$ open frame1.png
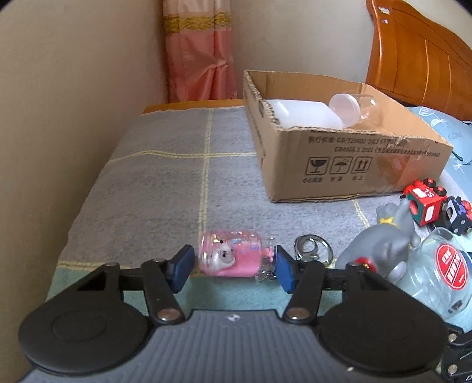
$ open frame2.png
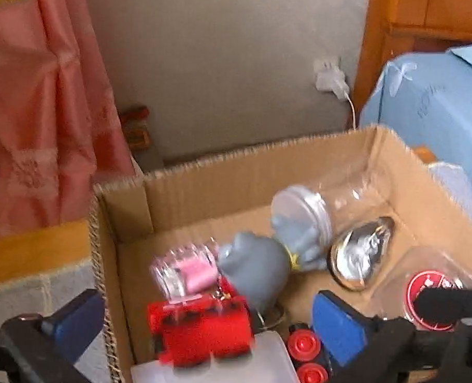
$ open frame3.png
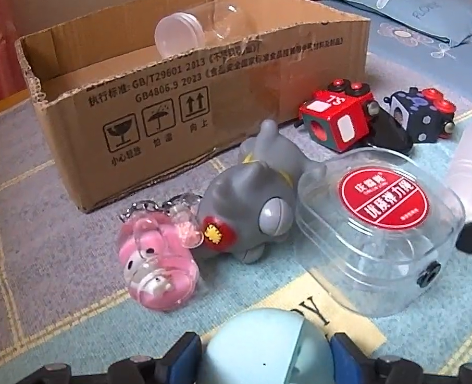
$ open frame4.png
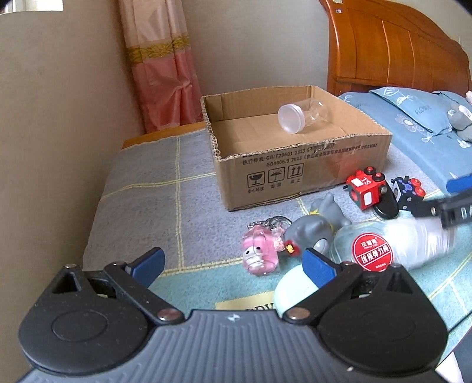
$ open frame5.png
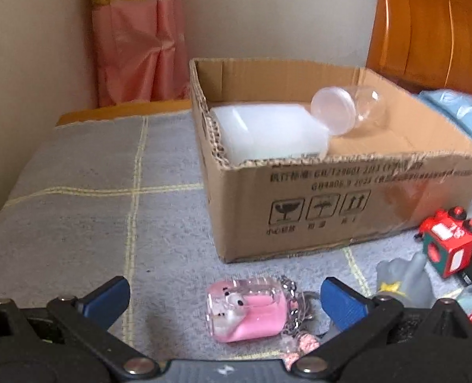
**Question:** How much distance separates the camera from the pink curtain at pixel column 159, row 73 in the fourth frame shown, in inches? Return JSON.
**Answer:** {"answer_in": 24.9}

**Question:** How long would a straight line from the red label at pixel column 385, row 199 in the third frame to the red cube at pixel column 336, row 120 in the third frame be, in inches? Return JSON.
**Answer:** {"answer_in": 3.6}

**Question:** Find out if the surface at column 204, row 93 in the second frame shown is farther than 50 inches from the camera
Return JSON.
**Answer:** {"answer": false}

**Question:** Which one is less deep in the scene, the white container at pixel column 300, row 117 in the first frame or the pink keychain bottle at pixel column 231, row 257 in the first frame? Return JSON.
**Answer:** {"answer": "pink keychain bottle"}

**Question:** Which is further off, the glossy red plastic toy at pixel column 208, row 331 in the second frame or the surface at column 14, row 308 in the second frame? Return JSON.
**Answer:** {"answer": "surface at column 14, row 308 in the second frame"}

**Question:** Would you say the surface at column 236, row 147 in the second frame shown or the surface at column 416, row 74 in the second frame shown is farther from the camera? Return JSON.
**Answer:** {"answer": "surface at column 236, row 147 in the second frame shown"}

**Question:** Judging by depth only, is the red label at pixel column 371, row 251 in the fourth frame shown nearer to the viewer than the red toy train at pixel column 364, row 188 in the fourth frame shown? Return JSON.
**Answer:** {"answer": true}

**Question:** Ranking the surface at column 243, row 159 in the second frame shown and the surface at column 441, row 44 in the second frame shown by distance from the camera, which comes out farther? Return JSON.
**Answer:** {"answer": "surface at column 441, row 44 in the second frame shown"}

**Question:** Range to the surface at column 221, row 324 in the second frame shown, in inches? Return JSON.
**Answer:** {"answer_in": 7.9}

